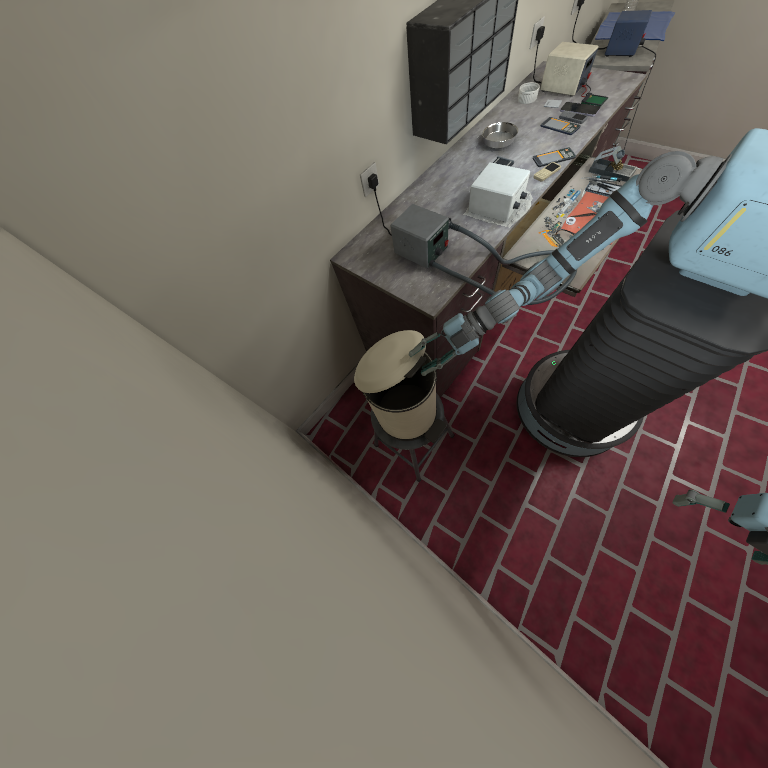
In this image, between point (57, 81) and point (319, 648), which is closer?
point (319, 648)

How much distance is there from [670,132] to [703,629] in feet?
9.969

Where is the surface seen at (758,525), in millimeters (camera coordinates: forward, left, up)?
(463, -571, -216)

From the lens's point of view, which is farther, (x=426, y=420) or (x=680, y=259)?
(x=426, y=420)

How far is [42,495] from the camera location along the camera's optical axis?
5.53 inches

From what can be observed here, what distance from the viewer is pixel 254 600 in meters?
0.189

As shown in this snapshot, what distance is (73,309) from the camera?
449 mm

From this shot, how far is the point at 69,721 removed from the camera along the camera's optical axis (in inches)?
3.35

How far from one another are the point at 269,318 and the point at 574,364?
3.630 feet

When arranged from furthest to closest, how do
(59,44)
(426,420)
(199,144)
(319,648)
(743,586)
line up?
1. (743,586)
2. (426,420)
3. (199,144)
4. (59,44)
5. (319,648)

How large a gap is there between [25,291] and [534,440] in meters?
1.778

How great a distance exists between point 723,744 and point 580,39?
3.376 metres

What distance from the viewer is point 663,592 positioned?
4.131 ft

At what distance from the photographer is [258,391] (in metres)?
1.315

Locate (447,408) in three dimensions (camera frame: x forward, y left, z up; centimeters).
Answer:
(174.2, -36.4, -14.0)

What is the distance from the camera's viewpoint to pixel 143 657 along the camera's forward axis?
113mm

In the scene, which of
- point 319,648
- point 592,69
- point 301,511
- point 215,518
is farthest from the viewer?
point 592,69

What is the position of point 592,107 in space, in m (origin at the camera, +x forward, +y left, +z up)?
(1.362, -0.934, 1.239)

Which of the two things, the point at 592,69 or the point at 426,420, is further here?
the point at 592,69

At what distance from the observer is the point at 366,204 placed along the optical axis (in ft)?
3.968

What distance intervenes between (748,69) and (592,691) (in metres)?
3.369

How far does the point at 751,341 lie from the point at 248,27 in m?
1.287

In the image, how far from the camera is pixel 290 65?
76.5 centimetres
